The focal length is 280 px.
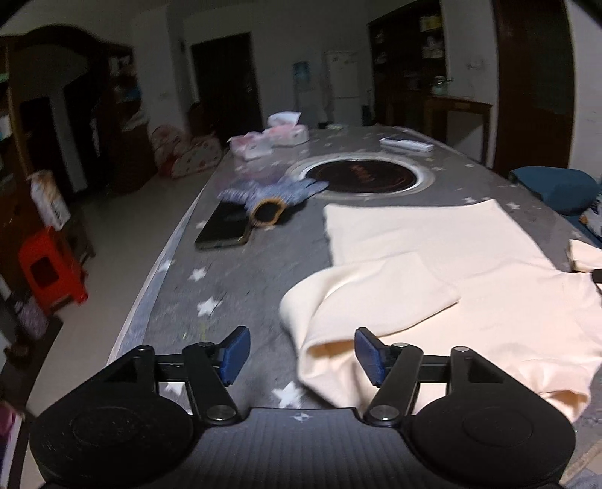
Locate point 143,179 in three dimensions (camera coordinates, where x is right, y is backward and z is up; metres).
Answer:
(-2.200, -3.303, 1.188)

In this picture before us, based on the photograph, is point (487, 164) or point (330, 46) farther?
point (330, 46)

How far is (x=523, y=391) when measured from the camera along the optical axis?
0.179 ft

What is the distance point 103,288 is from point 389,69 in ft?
15.564

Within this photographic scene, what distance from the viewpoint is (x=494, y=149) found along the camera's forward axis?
2.002 meters

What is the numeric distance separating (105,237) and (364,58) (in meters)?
4.801

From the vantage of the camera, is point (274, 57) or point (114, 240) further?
point (274, 57)

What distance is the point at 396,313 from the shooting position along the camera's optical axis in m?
0.220

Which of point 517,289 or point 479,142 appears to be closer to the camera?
point 517,289

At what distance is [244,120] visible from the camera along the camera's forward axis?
4.332m

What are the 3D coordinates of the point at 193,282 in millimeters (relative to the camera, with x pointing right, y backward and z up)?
(-129, -312, -21)

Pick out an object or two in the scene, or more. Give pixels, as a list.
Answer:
- red plastic stool [51,269]

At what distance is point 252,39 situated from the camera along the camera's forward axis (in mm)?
3532

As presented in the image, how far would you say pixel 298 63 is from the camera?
12.682ft

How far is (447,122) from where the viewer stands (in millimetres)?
2611

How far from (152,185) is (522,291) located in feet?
12.546

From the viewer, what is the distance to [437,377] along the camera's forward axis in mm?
91

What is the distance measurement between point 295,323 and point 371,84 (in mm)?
5237
